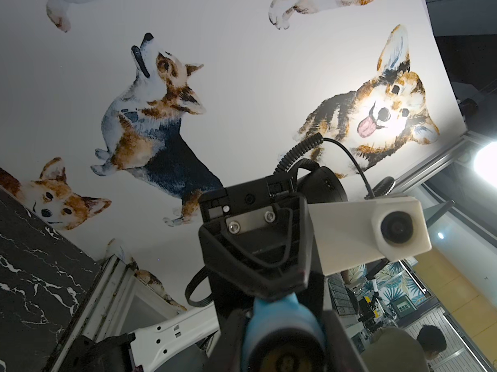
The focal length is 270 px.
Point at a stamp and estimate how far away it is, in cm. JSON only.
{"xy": [286, 337], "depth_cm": 7.4}
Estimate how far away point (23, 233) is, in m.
0.530
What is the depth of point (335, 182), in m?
0.275
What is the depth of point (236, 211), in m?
0.185
